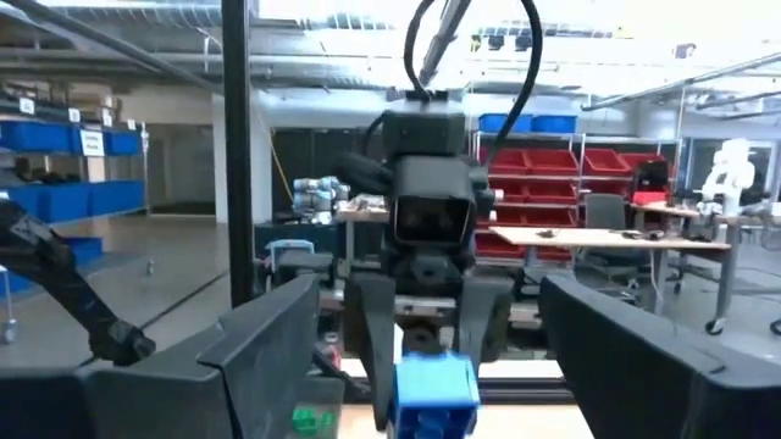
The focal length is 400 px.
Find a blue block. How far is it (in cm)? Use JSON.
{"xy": [435, 379], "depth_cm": 15.5}
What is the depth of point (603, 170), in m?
4.016
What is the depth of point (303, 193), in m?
2.805
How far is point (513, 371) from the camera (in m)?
0.921
